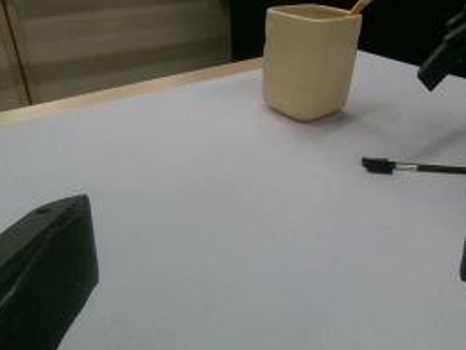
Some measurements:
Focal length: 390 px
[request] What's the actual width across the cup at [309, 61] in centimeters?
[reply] Somewhere near 9.8 cm.
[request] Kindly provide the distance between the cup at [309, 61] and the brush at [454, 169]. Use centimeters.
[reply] I get 17.3 cm.
